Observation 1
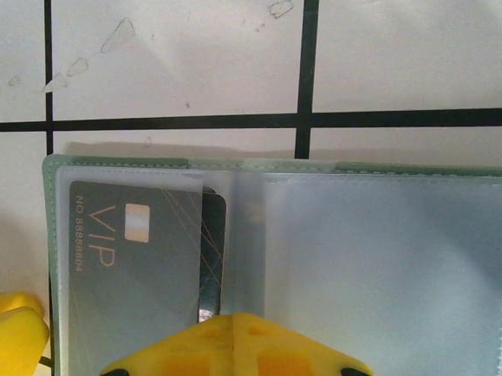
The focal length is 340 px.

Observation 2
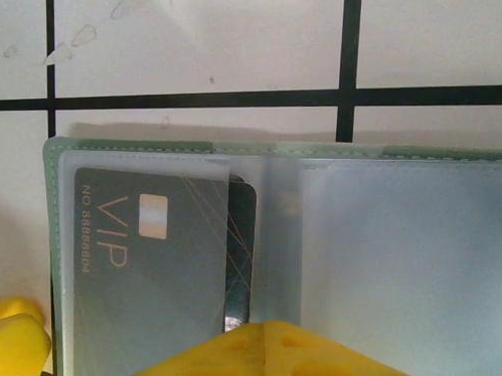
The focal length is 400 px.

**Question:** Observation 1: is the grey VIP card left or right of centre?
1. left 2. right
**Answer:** 1

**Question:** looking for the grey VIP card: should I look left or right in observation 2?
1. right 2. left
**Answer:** 2

